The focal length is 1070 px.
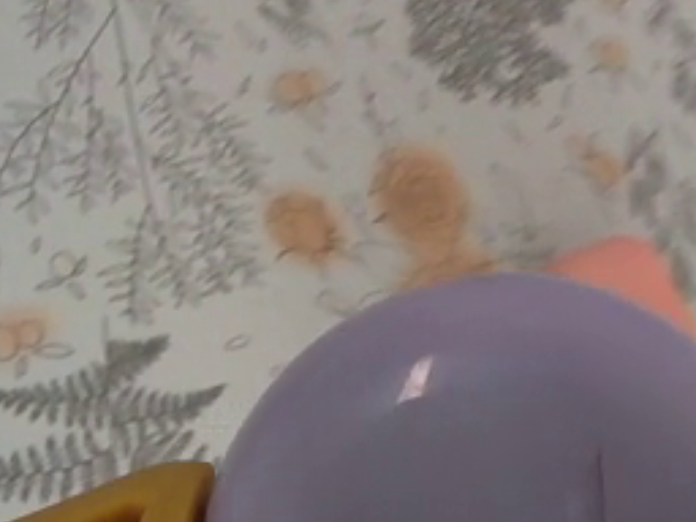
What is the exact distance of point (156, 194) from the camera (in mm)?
307

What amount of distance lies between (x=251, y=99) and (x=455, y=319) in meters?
0.25

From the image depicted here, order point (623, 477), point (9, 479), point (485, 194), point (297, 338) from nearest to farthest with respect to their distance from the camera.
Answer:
point (623, 477) < point (9, 479) < point (297, 338) < point (485, 194)

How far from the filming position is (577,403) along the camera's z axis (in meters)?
0.08

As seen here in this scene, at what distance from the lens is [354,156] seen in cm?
32.9

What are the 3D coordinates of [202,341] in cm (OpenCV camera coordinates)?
(-3.8, 2.0, 29.7)

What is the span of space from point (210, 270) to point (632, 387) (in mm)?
231

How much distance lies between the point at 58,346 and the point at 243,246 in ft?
0.18

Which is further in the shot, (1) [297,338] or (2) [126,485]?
(1) [297,338]

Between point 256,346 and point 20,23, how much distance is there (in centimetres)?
11.4

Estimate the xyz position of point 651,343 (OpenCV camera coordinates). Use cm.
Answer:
(2.4, 0.7, 8.4)

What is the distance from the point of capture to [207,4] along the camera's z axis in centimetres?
33.3

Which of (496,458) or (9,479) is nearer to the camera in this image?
(496,458)

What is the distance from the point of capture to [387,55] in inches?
13.60

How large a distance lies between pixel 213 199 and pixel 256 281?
0.03 m

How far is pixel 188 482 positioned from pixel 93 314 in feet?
0.68

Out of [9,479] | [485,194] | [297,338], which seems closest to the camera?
[9,479]

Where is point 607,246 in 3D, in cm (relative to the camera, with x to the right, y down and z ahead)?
(8.0, -0.4, 32.5)

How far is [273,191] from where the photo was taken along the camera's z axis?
1.042 feet

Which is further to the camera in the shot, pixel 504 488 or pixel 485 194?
pixel 485 194

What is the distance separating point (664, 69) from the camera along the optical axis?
1.241 ft

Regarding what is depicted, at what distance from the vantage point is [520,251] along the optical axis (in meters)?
0.33

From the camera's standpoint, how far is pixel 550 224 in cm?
34.1
